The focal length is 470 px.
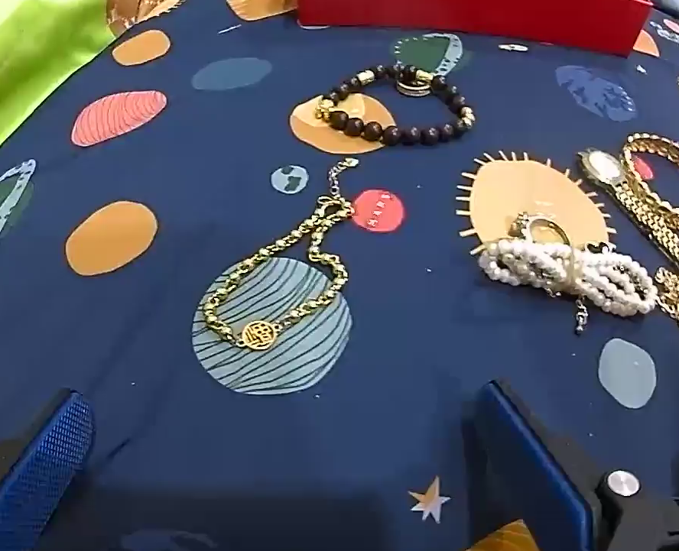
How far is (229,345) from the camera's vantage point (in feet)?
0.433

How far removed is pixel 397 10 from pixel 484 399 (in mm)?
232

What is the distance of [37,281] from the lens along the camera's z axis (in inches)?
5.50

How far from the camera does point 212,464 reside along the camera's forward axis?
0.111 meters

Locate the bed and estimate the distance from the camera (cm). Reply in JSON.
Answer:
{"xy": [203, 487], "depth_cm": 10.7}

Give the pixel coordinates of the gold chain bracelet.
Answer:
(279, 273)

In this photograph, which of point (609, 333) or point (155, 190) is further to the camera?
point (155, 190)

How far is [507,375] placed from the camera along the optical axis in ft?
0.427

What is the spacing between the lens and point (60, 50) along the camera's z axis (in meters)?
0.229

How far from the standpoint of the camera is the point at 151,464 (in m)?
0.109

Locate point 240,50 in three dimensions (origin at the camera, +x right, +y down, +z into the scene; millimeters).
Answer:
(-54, -128, 240)

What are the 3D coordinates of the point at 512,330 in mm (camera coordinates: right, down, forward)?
(54, 17, 139)

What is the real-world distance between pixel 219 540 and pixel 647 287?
157 millimetres

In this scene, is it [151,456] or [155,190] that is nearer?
[151,456]

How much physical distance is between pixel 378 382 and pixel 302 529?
1.78 inches

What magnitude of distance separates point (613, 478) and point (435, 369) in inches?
2.61

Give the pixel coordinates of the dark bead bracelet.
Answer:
(397,105)

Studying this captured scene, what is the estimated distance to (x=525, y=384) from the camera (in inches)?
5.06

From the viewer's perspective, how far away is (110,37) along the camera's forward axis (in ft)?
0.903

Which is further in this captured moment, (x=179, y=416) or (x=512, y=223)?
(x=512, y=223)
